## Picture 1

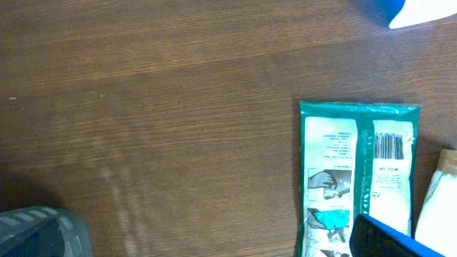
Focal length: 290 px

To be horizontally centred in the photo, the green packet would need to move left.
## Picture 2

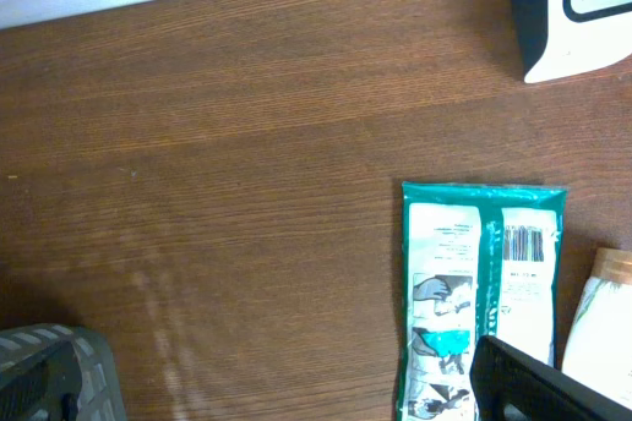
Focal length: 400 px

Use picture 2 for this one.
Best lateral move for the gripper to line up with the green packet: right.
